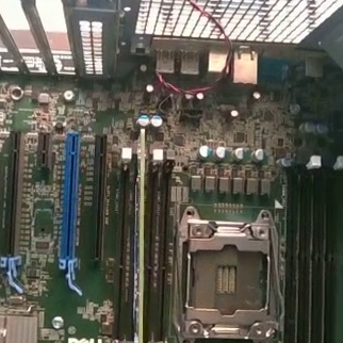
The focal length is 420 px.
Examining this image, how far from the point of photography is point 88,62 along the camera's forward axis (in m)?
0.278

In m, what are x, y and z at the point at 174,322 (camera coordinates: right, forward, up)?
(0.002, 0.301, -0.109)

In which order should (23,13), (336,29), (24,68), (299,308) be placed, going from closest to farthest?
(23,13), (336,29), (24,68), (299,308)

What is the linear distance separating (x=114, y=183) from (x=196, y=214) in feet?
0.212

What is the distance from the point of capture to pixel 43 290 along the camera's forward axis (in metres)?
0.290

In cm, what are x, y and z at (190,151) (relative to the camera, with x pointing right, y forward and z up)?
(1.3, 31.8, 1.4)

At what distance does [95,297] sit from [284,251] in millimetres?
144

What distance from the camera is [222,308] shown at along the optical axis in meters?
0.307

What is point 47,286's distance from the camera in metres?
0.291

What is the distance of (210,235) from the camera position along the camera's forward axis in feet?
1.016

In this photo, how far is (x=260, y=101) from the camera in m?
0.331

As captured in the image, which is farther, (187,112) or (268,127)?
(268,127)

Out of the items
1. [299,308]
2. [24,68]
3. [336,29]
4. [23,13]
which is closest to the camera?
[23,13]

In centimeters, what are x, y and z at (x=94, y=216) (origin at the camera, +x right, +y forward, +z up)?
(-5.6, 29.8, -3.3)

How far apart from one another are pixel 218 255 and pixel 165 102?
0.118 m

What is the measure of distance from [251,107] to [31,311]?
22.2 centimetres

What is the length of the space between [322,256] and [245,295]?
0.065 meters

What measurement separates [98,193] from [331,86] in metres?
0.198

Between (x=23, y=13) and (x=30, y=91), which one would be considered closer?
(x=23, y=13)

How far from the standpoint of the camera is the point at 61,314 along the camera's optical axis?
0.952 ft

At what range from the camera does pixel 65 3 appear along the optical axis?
20.5 cm

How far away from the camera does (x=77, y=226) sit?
29.7 centimetres
